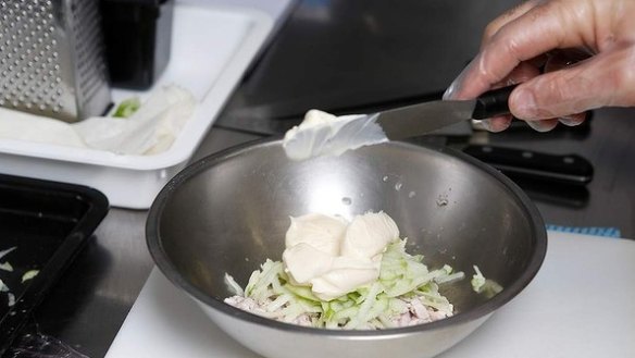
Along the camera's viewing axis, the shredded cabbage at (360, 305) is 88.2 centimeters out.
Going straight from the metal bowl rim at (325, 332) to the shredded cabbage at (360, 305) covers 9.2 centimeters.
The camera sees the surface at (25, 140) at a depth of 105.2 centimeters.
